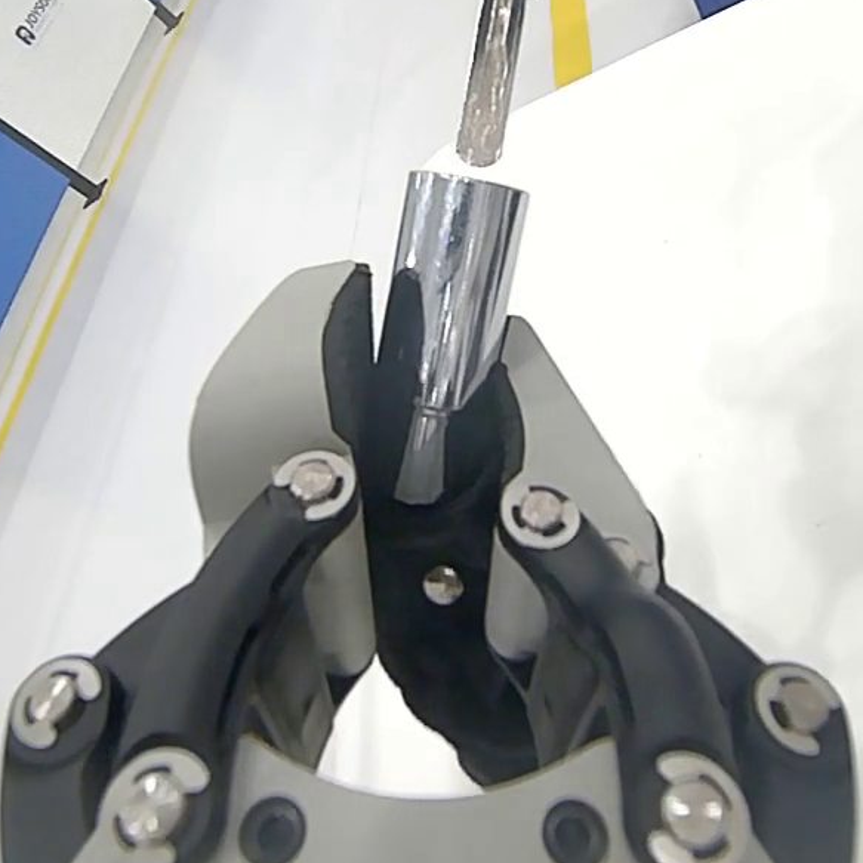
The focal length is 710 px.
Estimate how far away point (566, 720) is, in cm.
8.3
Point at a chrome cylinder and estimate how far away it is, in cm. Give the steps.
Pixel: (456, 243)
Endpoints: (413, 501), (470, 178)
Apparent span = √((470 - 413)² + (501 - 178)²) = 328 px
Physical span ≈ 5.1 cm
Distance from the camera = focal length × physical span / apparent span = 710 × 5.1 / 328 = 11.0 cm
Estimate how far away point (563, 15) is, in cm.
185.8
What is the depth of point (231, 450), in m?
0.10
